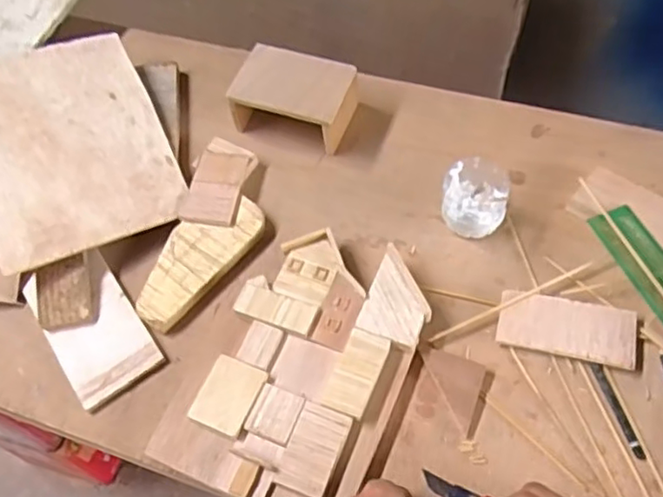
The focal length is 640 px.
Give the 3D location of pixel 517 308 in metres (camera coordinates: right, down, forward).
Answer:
(0.182, 0.058, 0.626)

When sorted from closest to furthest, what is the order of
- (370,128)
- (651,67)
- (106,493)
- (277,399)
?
1. (277,399)
2. (370,128)
3. (651,67)
4. (106,493)

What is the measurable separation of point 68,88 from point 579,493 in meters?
0.685

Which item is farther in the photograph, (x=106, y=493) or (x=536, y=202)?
(x=106, y=493)

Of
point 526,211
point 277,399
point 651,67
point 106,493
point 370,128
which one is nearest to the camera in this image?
point 277,399

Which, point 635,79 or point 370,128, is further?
point 635,79

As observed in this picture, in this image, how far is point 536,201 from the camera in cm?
70.2

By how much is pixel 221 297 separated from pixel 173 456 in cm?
16.7

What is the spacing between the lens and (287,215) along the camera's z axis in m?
0.720

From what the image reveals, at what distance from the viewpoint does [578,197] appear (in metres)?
0.675

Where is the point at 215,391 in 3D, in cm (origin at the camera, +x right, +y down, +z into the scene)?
(-10.8, 13.2, 59.0)

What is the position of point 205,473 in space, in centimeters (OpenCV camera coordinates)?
(-11.2, 20.1, 57.0)

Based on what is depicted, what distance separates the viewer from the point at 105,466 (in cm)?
131.8

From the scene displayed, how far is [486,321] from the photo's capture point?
63.1 centimetres

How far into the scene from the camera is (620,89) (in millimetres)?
1018

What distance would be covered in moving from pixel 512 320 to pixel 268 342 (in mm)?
237

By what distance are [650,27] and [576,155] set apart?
14.51 inches

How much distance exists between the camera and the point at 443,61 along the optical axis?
1005 millimetres

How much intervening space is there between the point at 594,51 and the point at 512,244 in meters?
0.519

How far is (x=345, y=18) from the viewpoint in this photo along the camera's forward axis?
3.353ft

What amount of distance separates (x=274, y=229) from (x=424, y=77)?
468mm

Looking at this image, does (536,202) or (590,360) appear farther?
(536,202)

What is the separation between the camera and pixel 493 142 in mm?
744
